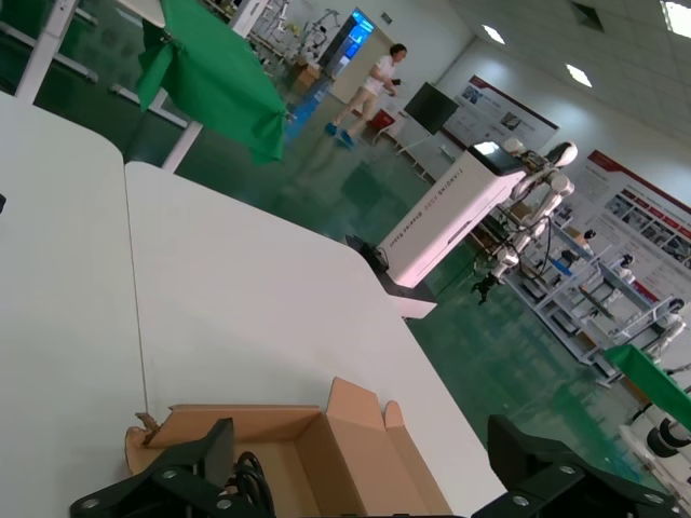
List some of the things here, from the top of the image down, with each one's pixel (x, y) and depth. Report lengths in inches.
green cloth: [212, 73], 59.1 in
open cardboard box: [303, 75], 226.8 in
black monitor: [429, 107], 215.1 in
wall poster board: [485, 112], 229.8 in
red stool: [382, 119], 232.4 in
white robot base cabinet: [487, 175], 80.6 in
wall poster board: [628, 214], 180.3 in
green cloth: [646, 375], 135.5 in
open cardboard box: [348, 458], 16.8 in
black coiled cable: [248, 478], 14.4 in

